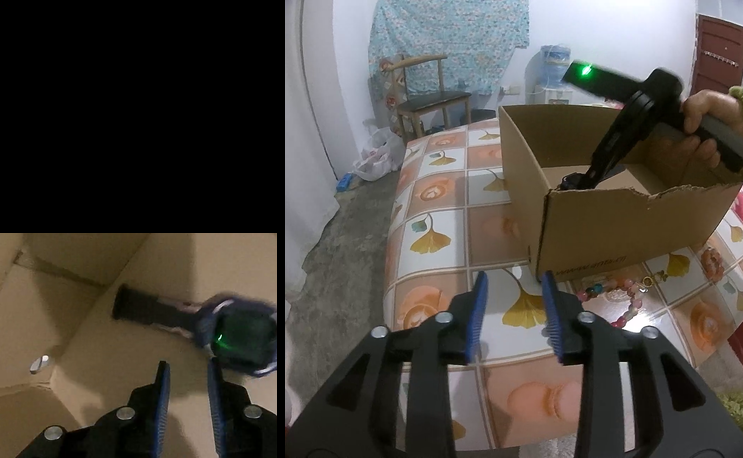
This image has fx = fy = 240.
Query: Need to know if the point at (248, 379) is further from the camera than the point at (122, 296). True or false?
Result: False
Query: Relative to the camera, is the wristwatch at (243, 340) nearer than the point at (23, 375)? True or false?
Result: True
Query: How far does the camera sit from the point at (185, 448)? Give it in centimetres.
Result: 16.7 cm
Query: Of the point at (249, 241) and the point at (83, 279), which has the smaller depth?
Result: The point at (249, 241)
